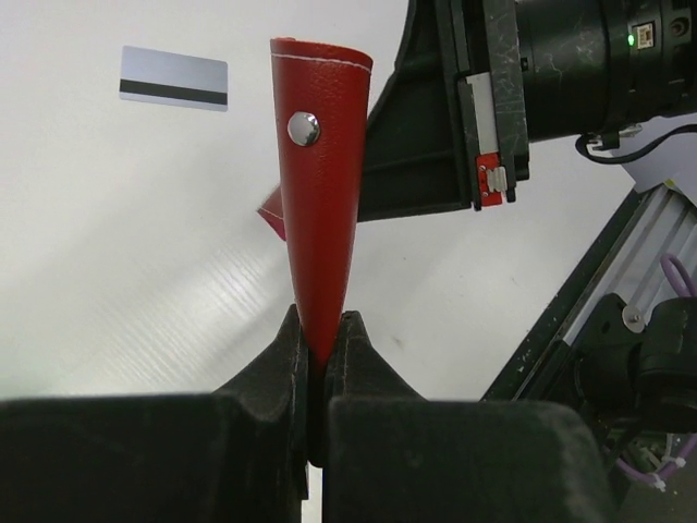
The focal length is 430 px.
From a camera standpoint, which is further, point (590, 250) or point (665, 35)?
point (590, 250)

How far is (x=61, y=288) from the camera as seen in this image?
0.946ft

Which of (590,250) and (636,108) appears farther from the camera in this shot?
(590,250)

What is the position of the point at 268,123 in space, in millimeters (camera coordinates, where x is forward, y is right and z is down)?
(380, -74, -128)

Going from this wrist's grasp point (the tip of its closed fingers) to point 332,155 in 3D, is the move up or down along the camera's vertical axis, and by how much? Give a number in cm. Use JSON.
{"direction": "up", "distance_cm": 4.1}

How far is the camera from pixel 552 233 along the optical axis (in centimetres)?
45.0

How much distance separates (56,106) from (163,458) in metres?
0.389

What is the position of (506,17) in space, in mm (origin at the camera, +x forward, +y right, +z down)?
(146, 54, -86)

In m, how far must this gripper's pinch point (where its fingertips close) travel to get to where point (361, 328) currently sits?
0.028

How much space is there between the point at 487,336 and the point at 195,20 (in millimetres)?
395

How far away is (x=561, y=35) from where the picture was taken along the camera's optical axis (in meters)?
0.152

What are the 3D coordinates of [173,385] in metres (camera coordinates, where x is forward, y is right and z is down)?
(0.293, -0.123, 0.082)

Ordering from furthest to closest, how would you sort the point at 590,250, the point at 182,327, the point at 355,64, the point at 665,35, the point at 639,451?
the point at 590,250
the point at 639,451
the point at 182,327
the point at 665,35
the point at 355,64

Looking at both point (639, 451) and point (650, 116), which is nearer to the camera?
point (650, 116)

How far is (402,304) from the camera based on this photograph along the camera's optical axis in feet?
1.208

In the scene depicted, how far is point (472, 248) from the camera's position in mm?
410

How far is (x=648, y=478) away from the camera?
0.391 meters

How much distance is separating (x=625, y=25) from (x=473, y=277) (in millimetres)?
272

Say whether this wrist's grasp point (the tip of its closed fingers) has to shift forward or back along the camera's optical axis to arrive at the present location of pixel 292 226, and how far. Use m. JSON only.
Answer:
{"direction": "back", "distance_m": 0.058}

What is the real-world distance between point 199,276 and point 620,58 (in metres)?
0.282

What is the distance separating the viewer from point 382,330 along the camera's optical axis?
13.97 inches

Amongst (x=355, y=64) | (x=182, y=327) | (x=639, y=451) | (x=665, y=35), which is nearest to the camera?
(x=355, y=64)

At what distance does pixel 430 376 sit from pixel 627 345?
16.9cm

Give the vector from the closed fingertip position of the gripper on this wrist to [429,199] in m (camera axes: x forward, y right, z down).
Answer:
(0.043, 0.042, -0.049)

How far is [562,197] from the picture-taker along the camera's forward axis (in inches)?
18.54

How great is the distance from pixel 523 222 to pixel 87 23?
439 millimetres

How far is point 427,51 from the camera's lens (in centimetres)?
17.1
